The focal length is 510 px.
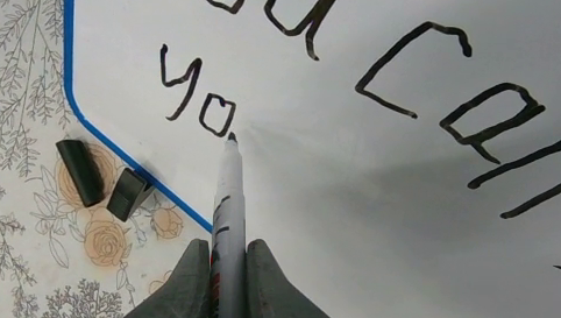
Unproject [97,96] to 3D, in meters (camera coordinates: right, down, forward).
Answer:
(-0.092, -0.031, 0.246)

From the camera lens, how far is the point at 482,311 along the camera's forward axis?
0.609 ft

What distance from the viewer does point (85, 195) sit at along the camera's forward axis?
0.280 m

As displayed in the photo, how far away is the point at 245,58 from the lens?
182 mm

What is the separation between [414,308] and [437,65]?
10.4 cm

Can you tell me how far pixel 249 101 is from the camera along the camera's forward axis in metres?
0.193

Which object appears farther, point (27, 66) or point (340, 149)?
point (27, 66)

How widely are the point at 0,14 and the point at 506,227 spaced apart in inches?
12.13

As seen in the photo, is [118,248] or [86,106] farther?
[118,248]

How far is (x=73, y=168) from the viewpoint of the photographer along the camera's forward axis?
0.280 metres

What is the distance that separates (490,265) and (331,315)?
0.089 m

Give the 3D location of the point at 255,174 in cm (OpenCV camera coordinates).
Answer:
(-1.1, 0.7, 21.4)

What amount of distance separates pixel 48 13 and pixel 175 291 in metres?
0.266

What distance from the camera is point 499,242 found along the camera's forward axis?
16.7cm

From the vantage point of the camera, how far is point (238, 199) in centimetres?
15.6

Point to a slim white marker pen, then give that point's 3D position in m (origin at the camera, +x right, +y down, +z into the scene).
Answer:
(229, 202), at (-0.016, 0.013, 0.153)

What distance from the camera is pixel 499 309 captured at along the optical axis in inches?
7.12

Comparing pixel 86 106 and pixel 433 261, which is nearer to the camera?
pixel 433 261
